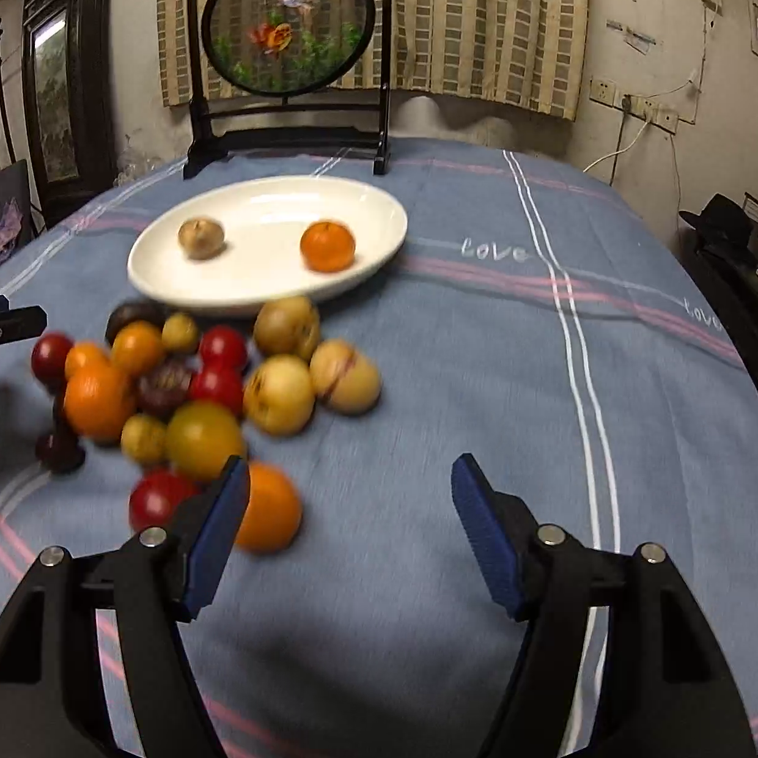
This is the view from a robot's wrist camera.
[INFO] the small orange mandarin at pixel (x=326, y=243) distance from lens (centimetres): 28.2
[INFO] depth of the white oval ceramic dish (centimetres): 38.3
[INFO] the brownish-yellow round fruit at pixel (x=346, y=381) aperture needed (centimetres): 4.0
